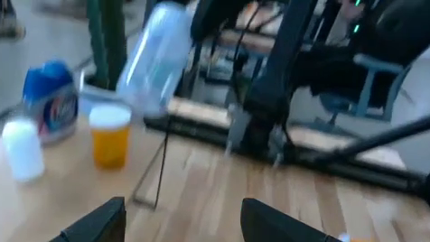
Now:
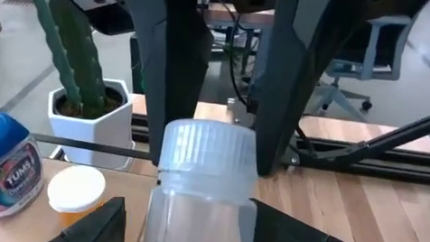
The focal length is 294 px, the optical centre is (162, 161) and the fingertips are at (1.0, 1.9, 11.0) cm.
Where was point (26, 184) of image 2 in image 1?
[66, 122]
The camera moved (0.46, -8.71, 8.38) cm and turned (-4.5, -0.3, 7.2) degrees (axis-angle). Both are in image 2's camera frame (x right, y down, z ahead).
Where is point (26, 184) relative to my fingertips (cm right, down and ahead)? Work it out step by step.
In image 1: (66, 122)
Lens distortion: small
Without the rotation = (66, 122) rotated by (4.5, 0.3, -7.2) degrees = (61, 111)
Parallax in y = 111 − 184 = -73 px
Pixels from centre = 111 − 161 = -50 px
Depth = (focal length × move down − pixels from centre × move ahead) / parallax = (294 × (-8.71) − (-50) × 8.38) / (-73) = (-2560.74 − (-419)) / (-73) = -2141.74 / (-73) = 29.3 cm
Right of the camera = (x − centre x) × depth / focal length = (26 − 162) × 29.3 / 294 = -13.6 cm
Down from the camera = (y − centre y) × depth / focal length = (184 − 161) × 29.3 / 294 = 2.3 cm
From the fingertips = (right, down, depth) − fingertips = (-13.6, 2.3, 29.3) − (1.0, 1.9, 11.0) = (-14.6, 0.4, 18.3) cm
Between the fingers? no
